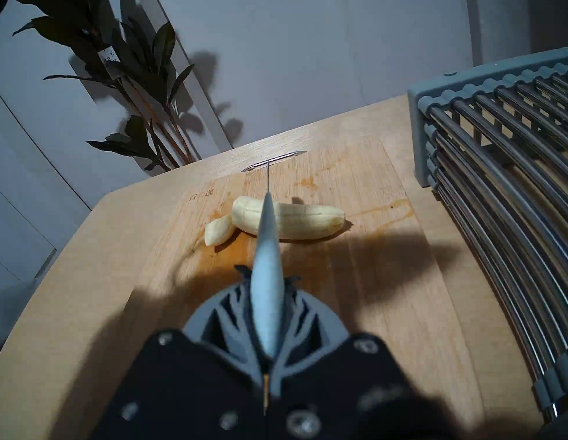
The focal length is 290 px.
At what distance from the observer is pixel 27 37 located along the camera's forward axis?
1.172 m

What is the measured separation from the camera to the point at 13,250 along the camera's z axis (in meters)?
1.708

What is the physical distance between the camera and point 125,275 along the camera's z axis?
1.023 feet

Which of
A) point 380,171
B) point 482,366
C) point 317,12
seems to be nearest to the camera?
point 482,366

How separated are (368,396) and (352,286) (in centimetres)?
12.8

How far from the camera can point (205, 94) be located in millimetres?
1460

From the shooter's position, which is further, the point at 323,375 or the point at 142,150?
the point at 142,150

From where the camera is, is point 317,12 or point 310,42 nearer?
point 317,12

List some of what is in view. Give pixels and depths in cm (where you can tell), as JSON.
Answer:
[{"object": "peeled banana", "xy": [304, 225], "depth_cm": 22.1}, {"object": "grey knife", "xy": [265, 239]}, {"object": "bamboo cutting board", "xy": [361, 292], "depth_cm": 18.3}]

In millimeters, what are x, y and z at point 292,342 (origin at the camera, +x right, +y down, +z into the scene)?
(3, 36, 82)

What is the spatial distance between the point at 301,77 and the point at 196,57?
55.4cm

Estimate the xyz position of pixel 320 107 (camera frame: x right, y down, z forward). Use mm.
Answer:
(203, -610, 1517)

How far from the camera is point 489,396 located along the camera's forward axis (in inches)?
5.12

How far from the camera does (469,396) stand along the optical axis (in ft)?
0.400

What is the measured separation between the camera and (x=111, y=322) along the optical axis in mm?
263

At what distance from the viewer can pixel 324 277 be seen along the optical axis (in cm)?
20.1

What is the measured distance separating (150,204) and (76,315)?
19.0cm

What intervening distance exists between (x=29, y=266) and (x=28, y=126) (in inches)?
41.00
